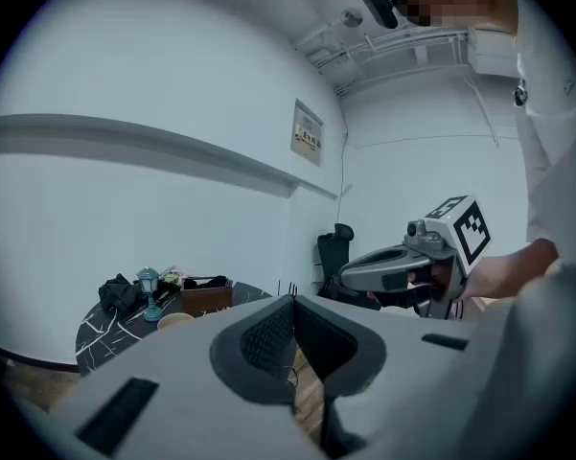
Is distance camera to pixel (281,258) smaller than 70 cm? no
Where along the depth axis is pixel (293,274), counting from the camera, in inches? about 53.9 in
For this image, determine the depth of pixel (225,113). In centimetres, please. about 66.1 cm
